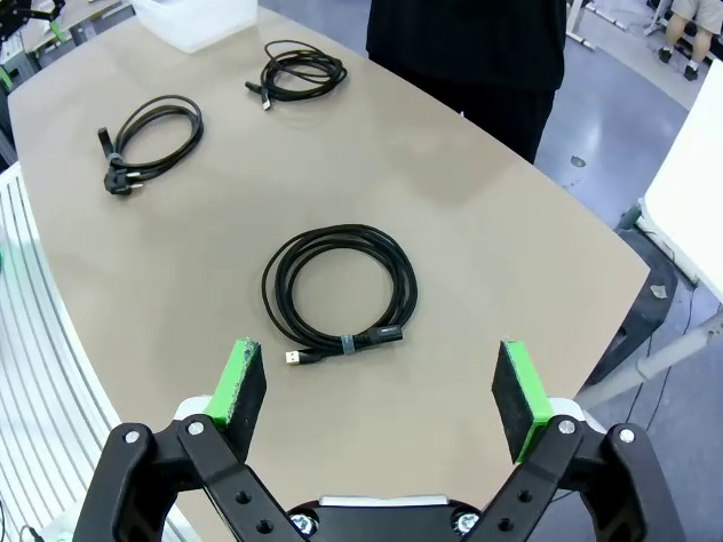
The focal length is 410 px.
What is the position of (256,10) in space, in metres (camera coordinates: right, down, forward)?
(-0.207, -0.517, 0.690)

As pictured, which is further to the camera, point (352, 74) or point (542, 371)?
point (352, 74)

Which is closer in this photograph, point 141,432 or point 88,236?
point 141,432

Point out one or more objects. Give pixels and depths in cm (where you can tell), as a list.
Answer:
- white plastic bin (189, 18): 59.5 cm
- USB cable (397, 287)

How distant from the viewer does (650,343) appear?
1.34 m

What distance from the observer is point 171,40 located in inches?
26.27

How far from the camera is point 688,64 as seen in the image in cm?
275.4

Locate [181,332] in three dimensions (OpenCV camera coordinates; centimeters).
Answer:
(-19.2, 6.4, 40.9)

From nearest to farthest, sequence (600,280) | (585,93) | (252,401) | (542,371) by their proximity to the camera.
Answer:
(252,401) → (542,371) → (600,280) → (585,93)

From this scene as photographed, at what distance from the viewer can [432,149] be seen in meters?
0.55

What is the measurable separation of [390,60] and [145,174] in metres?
0.50

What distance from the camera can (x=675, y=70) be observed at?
260.1cm

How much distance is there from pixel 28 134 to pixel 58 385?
0.48m

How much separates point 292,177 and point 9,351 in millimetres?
588

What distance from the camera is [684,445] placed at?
113.9cm

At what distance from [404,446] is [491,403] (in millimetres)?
97

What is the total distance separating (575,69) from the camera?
2.30 m

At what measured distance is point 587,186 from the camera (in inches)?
68.88
